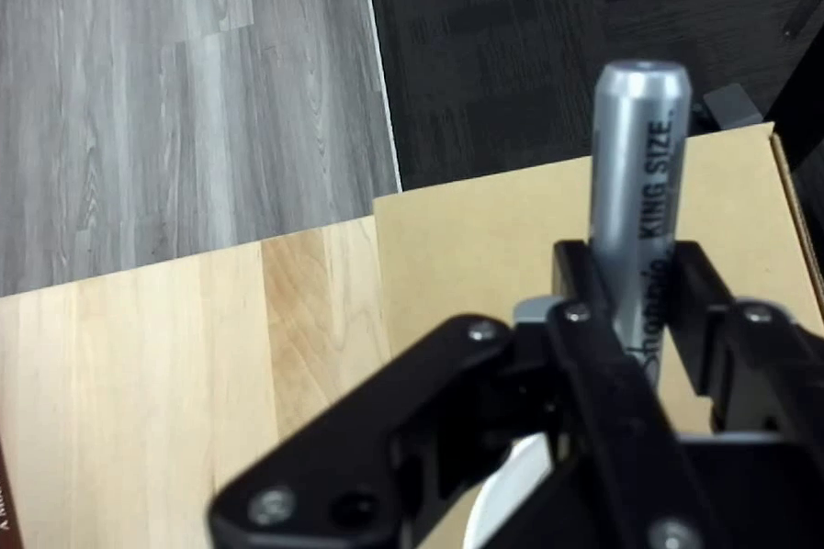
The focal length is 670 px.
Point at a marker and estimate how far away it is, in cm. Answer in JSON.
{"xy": [641, 164], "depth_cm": 14.8}
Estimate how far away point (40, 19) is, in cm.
152.7
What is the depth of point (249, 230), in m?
1.354
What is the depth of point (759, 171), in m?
0.341
